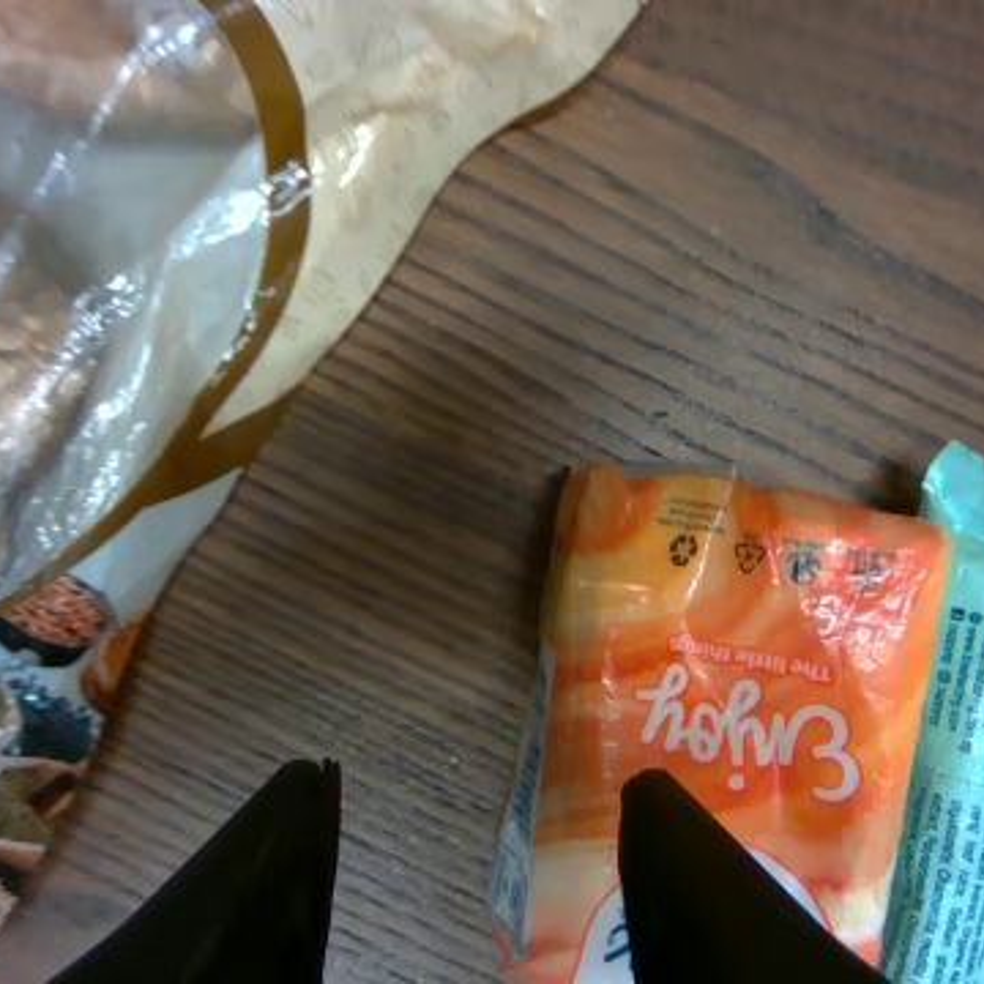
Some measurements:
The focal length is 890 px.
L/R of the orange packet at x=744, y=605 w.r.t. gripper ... Right
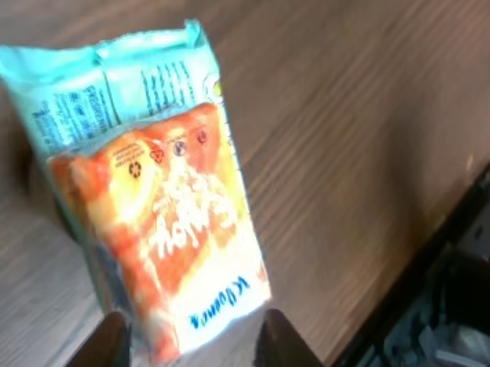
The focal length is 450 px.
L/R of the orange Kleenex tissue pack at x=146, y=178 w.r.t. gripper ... Left
